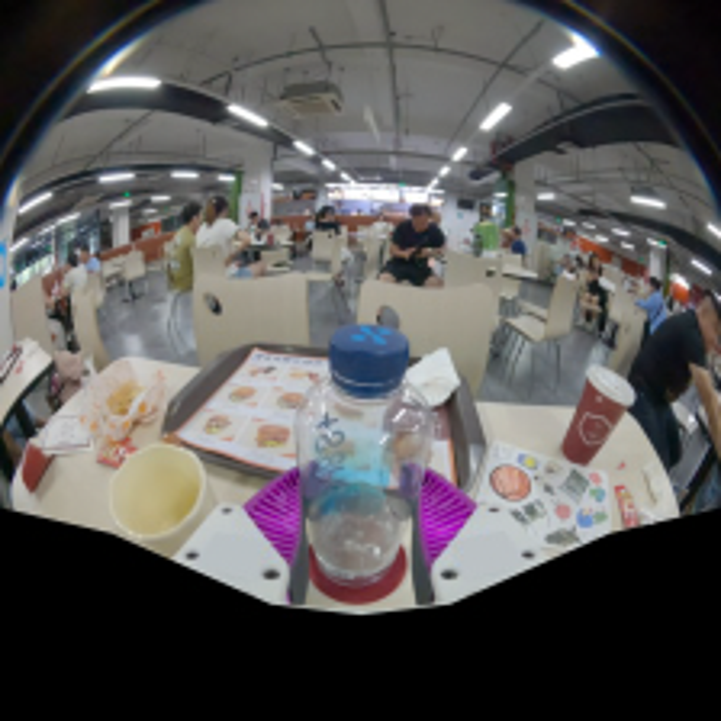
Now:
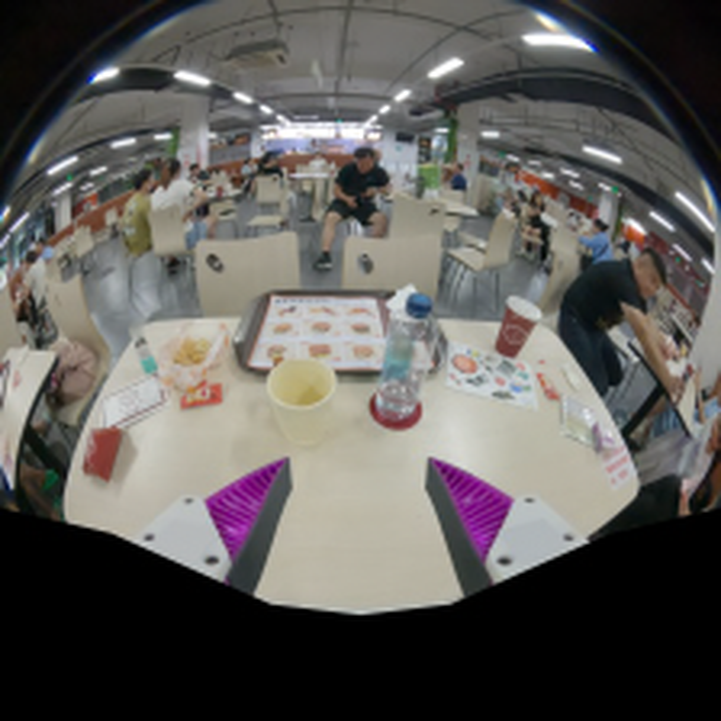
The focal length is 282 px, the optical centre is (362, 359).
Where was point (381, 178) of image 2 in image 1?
[437, 239]
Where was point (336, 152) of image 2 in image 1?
[399, 216]
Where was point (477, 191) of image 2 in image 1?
[537, 258]
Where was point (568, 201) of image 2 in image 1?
[620, 265]
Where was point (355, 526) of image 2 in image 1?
out of view
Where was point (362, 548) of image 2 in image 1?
out of view
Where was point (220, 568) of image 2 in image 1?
on the gripper
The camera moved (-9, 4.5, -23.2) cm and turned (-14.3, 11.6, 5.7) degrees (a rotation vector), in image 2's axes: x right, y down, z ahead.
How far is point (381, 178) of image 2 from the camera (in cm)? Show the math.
Match in image 1: (437, 239)
Lens distortion: too large to triangulate
Depth by eye ≈ 218.8 cm
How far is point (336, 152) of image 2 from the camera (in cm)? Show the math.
Match in image 1: (399, 216)
Lens distortion: too large to triangulate
Depth by eye ≈ 575.0 cm
